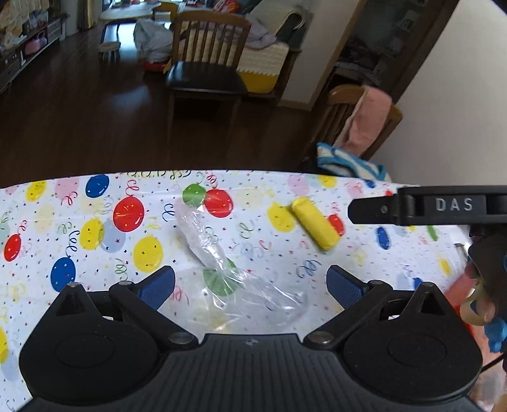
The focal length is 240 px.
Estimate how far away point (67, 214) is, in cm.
24.9
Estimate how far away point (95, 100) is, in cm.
139.0
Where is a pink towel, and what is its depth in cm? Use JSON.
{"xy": [363, 126], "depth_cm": 84.1}
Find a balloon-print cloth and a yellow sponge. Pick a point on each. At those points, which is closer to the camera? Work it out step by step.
Balloon-print cloth: pixel (99, 230), depth ≈ 25.4 cm
Yellow sponge: pixel (319, 228), depth ≈ 32.7 cm
Compare the depths: 25.4 < 32.7
Answer: balloon-print cloth
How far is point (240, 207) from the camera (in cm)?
33.0
